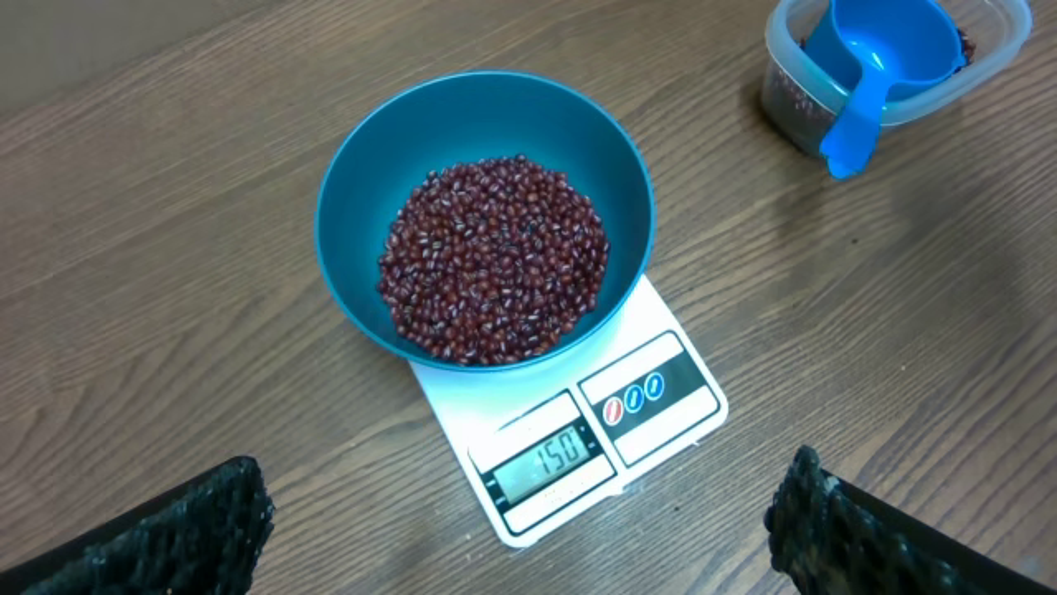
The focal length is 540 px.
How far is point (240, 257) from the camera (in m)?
0.371
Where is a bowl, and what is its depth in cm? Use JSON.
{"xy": [483, 114], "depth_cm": 31.5}
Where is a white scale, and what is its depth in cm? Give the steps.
Position in the image: (567, 423)
Opposite edges: (458, 460), (690, 344)
Apparent span = √((690 − 458)² + (460 − 344)²) = 259 px
Physical span ≈ 15.1 cm
Depth = focal length × physical span ÷ apparent span = 540 × 15.1 ÷ 259 = 31.5 cm
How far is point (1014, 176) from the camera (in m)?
0.384
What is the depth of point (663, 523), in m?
0.305
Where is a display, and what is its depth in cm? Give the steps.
Position in the image: (555, 455)
Opposite edges: (502, 487), (582, 441)
Apparent span = √((582 − 502)² + (487 − 441)²) = 92 px
Physical span ≈ 5.2 cm
Depth = focal length × physical span ÷ apparent span = 540 × 5.2 ÷ 92 = 30.5 cm
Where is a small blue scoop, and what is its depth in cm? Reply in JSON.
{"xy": [897, 33], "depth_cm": 37.0}
